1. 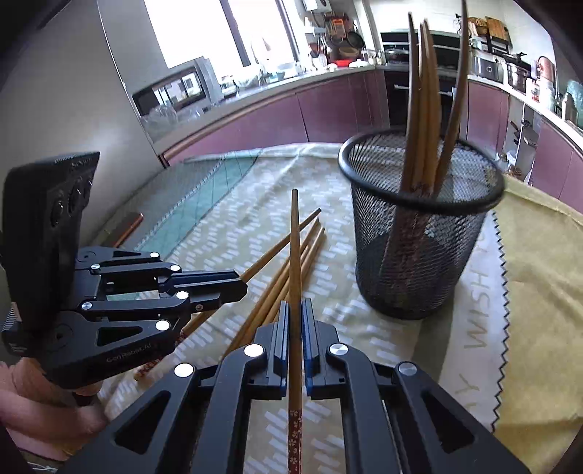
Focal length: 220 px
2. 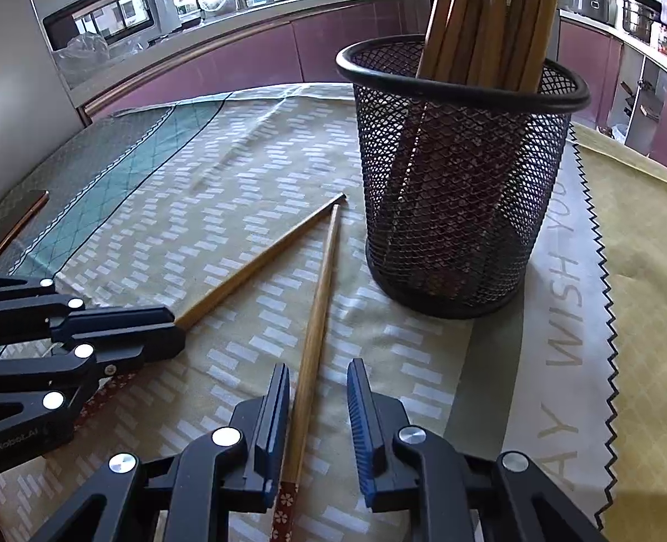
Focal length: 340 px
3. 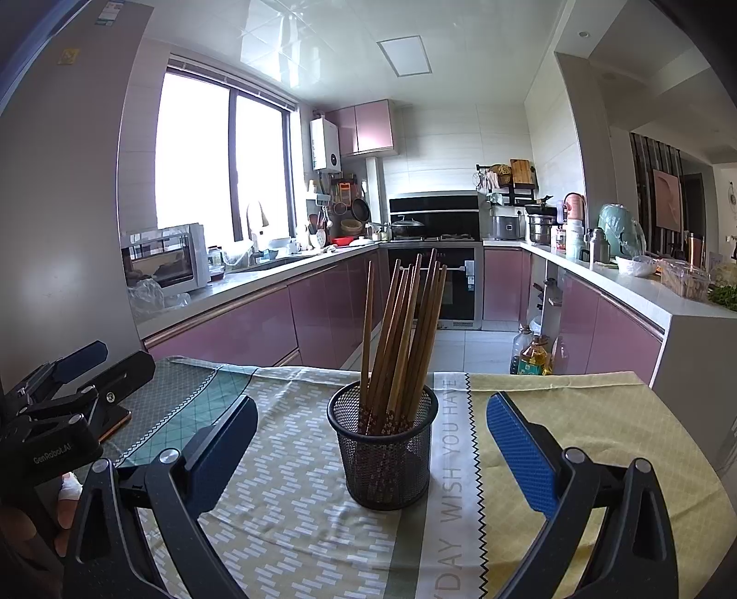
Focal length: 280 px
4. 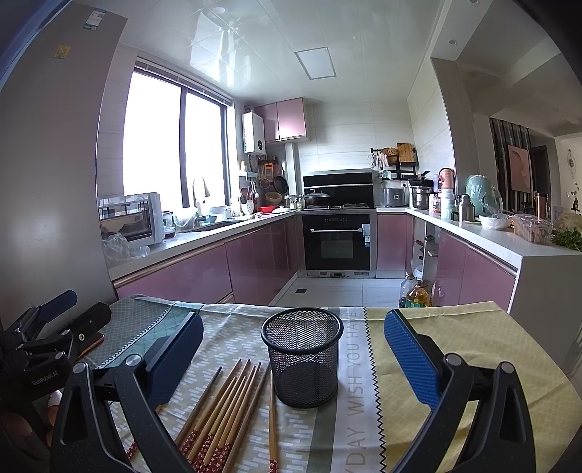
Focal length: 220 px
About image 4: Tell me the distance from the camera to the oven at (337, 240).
97.2 inches.

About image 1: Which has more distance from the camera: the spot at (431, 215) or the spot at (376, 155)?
The spot at (376, 155).

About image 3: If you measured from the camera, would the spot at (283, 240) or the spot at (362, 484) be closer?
The spot at (362, 484).

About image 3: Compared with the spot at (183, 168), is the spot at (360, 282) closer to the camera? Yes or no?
No.

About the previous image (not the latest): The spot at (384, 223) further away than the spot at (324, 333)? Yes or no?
Yes.

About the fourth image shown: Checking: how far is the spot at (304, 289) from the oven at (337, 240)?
25.6 inches.

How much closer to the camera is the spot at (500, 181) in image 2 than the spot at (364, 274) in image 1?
2.1 inches.

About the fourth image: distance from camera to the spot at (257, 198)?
105.9 inches.

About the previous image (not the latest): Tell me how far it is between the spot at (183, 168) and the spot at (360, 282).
59.3 inches.

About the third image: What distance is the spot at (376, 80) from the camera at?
70.8 inches.

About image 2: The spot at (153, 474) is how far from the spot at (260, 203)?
6.8 inches.

